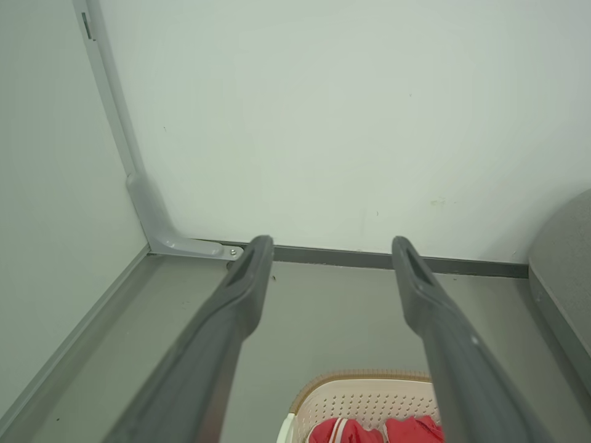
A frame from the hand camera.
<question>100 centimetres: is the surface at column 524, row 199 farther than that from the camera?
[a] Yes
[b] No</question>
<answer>b</answer>
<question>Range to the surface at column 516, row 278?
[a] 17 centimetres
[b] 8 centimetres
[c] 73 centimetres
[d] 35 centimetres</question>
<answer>c</answer>
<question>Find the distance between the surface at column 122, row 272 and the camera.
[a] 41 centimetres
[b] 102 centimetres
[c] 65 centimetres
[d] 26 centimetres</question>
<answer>c</answer>
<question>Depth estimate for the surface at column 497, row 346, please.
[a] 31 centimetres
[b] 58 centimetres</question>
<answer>b</answer>
